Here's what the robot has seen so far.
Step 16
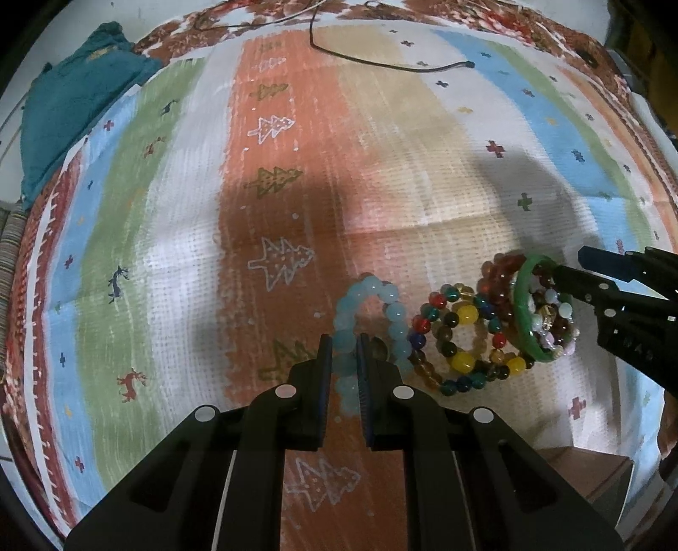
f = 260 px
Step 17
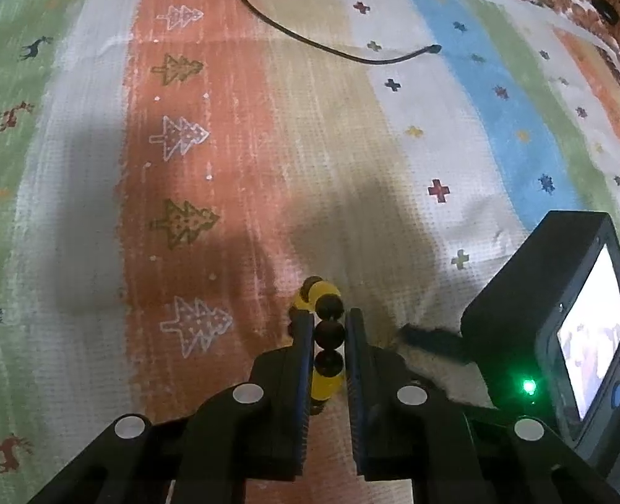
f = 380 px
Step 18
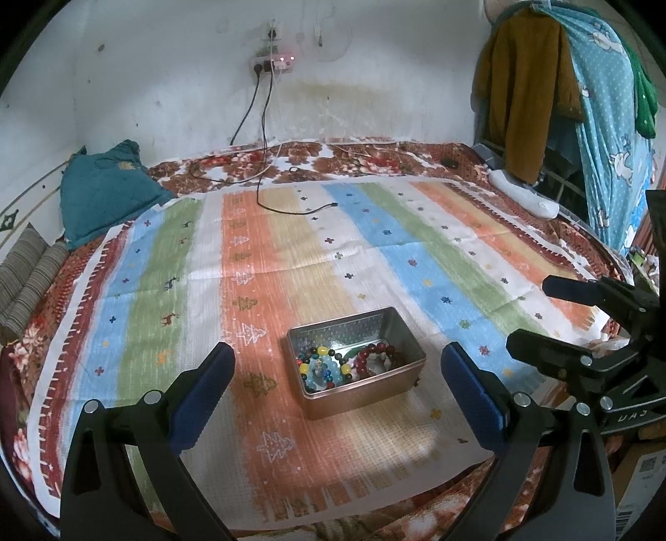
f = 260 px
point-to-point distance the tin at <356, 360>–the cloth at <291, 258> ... 25.2 cm
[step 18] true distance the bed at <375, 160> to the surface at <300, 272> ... 74.7 cm
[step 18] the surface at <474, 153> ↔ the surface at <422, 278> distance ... 107.7 cm
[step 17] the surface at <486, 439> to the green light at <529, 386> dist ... 3.8 cm
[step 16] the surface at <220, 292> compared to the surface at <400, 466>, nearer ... The surface at <400, 466>
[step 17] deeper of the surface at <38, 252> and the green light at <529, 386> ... The surface at <38, 252>
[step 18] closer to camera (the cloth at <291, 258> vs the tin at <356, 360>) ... The tin
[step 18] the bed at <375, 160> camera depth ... 99.3 cm
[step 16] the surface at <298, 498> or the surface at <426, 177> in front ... The surface at <298, 498>
